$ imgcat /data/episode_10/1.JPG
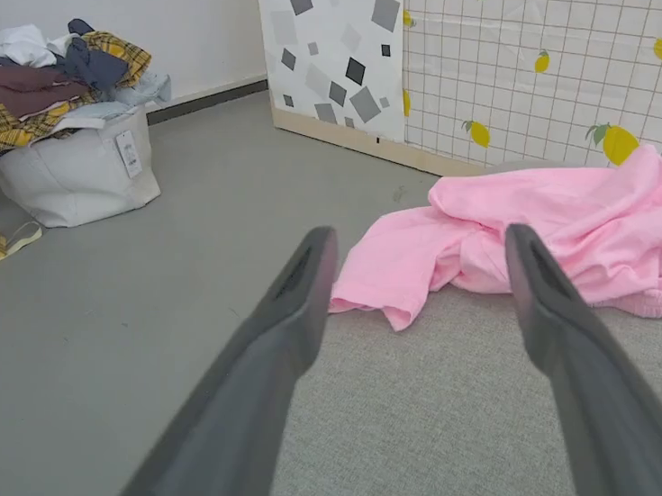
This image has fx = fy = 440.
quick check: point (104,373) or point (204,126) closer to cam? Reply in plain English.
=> It's point (104,373).
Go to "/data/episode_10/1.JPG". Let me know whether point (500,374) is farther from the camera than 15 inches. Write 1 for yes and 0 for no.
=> 0
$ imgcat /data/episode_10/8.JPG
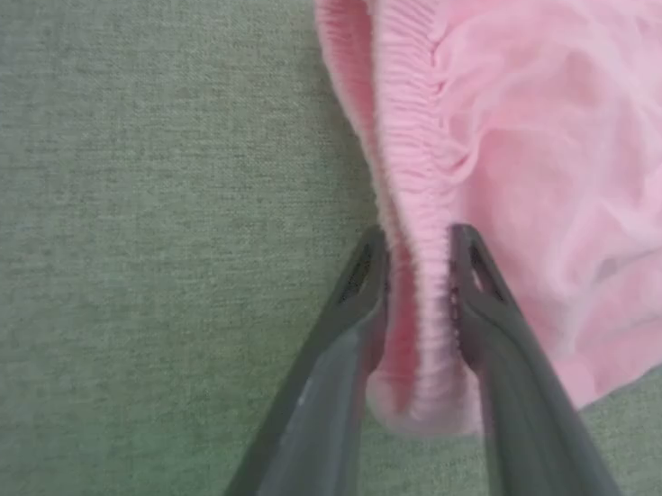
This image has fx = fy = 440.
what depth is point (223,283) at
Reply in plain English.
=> 4.7 inches.
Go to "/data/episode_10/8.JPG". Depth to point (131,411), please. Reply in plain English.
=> Close to 4.4 inches.
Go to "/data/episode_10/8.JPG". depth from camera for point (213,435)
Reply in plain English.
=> About 4.5 inches.
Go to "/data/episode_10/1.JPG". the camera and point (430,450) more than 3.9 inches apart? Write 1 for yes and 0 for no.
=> 1
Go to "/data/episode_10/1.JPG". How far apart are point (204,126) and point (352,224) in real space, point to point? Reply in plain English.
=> Roughly 36.4 inches.
